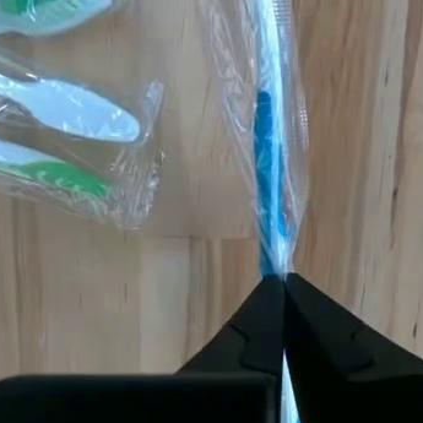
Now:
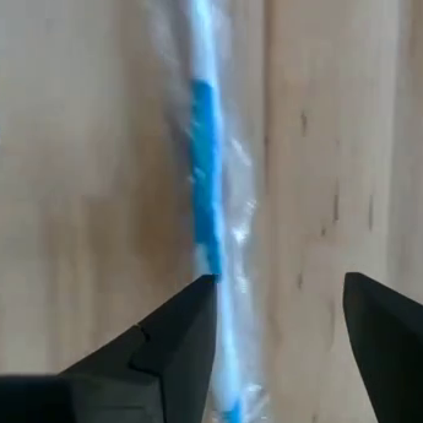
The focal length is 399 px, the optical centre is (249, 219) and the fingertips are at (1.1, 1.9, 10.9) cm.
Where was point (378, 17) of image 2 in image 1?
out of view
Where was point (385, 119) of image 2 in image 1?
out of view
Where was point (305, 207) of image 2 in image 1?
out of view
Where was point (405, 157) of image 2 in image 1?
out of view
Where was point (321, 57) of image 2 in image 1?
out of view
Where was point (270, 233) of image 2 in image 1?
[392, 283]
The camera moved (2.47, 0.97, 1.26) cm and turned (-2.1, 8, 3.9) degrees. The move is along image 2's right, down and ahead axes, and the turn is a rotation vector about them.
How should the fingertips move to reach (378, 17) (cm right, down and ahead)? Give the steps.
In image 1: out of view, so can't triangulate
Depth ≈ 13.3 cm
Right of the camera = (x - centre x) · depth / focal length = (378 - 249) · 13.3 / 399 = 4.3 cm
Down from the camera = (y - centre y) · depth / focal length = (17 - 219) · 13.3 / 399 = -6.7 cm
Offset = (right, down, depth) - fingertips = (4.3, -6.7, 13.3) - (1.1, 1.9, 10.9) = (3.2, -8.6, 2.4) cm
Would the fingertips close on that exact spot? no
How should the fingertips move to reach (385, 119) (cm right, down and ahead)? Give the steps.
In image 1: out of view, so can't triangulate
Depth ≈ 13.9 cm
Right of the camera = (x - centre x) · depth / focal length = (385 - 249) · 13.9 / 399 = 4.7 cm
Down from the camera = (y - centre y) · depth / focal length = (119 - 219) · 13.9 / 399 = -3.5 cm
Offset = (right, down, depth) - fingertips = (4.7, -3.5, 13.9) - (1.1, 1.9, 10.9) = (3.6, -5.4, 3.0) cm
Would the fingertips close on that exact spot? no
